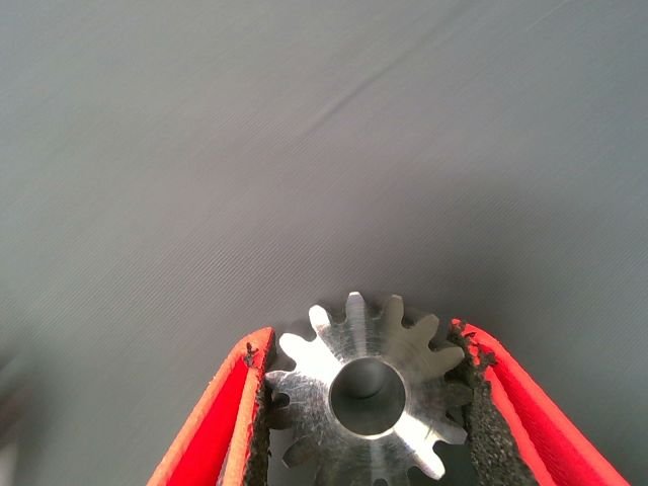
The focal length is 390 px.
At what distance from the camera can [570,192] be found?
0.354 feet

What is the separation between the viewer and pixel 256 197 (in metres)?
0.109

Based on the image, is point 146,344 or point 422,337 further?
point 146,344

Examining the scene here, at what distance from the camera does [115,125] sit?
0.367 feet

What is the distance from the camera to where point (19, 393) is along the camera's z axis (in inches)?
4.20

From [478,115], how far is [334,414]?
88 millimetres

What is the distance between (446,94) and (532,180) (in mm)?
34

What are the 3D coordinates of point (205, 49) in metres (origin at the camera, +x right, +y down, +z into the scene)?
(-0.037, -0.055, 0.113)

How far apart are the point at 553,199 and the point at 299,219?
0.233 feet

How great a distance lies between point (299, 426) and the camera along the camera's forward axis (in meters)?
0.075

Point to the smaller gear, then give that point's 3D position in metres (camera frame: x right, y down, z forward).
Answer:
[369,390], at (0.008, 0.032, 0.081)

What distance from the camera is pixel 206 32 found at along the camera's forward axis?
0.113 meters

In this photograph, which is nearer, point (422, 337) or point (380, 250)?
point (422, 337)

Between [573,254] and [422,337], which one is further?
[573,254]

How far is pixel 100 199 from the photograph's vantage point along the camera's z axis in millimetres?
110

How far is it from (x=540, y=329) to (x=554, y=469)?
0.050m

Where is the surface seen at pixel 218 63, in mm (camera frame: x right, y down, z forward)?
(-33, -51, 113)

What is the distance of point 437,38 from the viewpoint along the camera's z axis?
0.112 metres
